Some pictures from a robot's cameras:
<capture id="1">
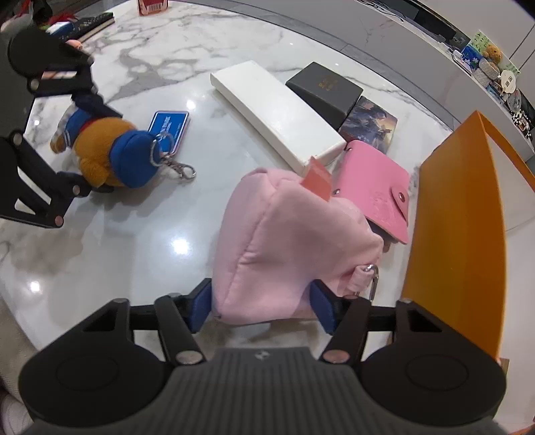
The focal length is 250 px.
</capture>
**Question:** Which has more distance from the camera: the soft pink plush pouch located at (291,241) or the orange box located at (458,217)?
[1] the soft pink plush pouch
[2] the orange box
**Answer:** [2]

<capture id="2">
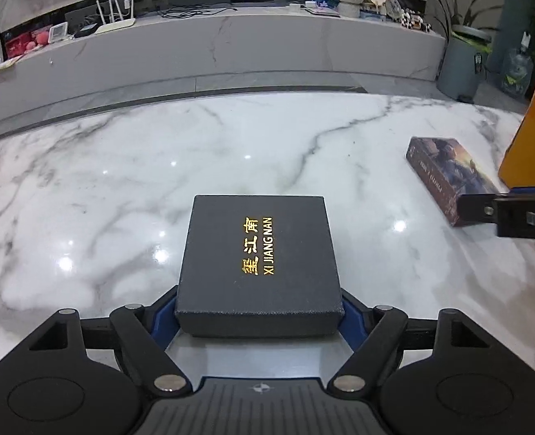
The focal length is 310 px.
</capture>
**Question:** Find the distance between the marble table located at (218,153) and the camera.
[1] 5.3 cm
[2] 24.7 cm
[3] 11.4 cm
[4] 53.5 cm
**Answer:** [2]

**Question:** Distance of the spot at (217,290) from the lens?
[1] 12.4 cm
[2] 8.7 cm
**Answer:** [1]

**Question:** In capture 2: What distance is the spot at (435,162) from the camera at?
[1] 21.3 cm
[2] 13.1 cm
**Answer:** [1]

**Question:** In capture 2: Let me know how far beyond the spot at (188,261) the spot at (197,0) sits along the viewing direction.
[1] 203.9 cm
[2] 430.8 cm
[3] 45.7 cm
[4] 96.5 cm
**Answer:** [4]

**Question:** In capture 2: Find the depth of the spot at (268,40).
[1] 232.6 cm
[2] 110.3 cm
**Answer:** [2]

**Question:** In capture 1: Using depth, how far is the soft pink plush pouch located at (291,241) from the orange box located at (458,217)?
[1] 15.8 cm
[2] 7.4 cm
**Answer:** [1]

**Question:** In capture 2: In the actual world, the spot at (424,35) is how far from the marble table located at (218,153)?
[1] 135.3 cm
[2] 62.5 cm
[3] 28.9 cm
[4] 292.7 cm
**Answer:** [1]

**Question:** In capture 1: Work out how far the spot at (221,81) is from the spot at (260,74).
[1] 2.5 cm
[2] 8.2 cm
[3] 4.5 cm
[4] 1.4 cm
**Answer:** [3]

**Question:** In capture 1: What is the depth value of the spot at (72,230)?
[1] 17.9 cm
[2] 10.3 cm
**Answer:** [1]

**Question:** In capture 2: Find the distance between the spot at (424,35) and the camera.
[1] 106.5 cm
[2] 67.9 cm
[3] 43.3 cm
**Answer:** [1]

